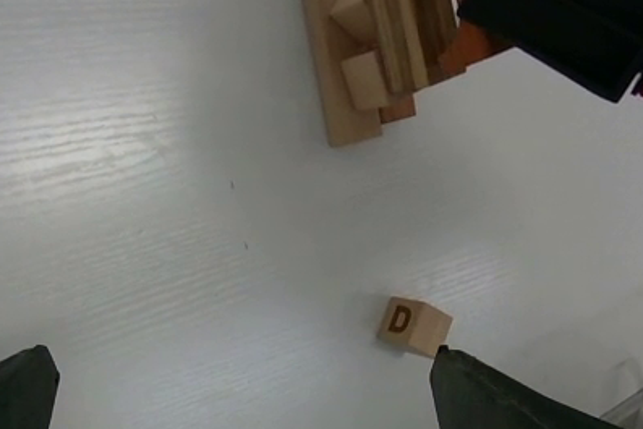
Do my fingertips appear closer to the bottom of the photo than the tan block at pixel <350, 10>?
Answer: Yes.
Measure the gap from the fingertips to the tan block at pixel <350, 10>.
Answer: The gap from the gripper tips to the tan block at pixel <350, 10> is around 0.256 meters.
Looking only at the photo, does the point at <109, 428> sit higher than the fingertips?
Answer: No.
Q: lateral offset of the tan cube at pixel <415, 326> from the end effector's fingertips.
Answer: Lining my fingers up with the tan cube at pixel <415, 326> takes a sideways move of 0.099 meters right.
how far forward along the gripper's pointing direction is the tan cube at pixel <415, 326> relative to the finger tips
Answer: The remaining forward travel before the fingers are even with the tan cube at pixel <415, 326> is 0.149 meters.
